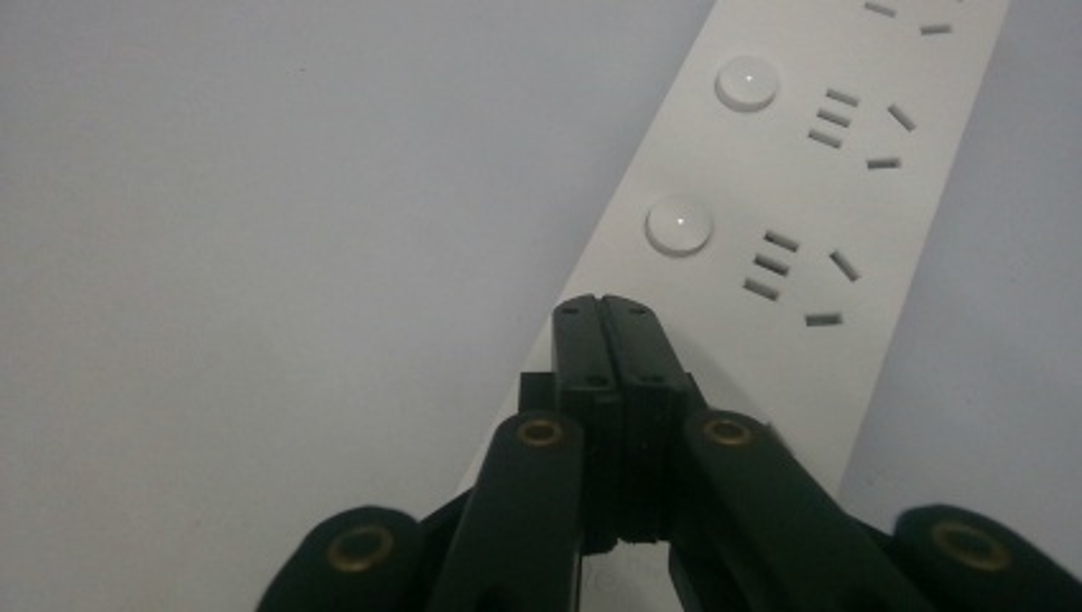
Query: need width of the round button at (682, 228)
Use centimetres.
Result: 1.4
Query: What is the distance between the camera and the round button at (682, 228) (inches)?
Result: 4.8
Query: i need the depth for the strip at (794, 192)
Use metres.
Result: 0.125
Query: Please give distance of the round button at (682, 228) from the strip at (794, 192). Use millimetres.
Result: 28
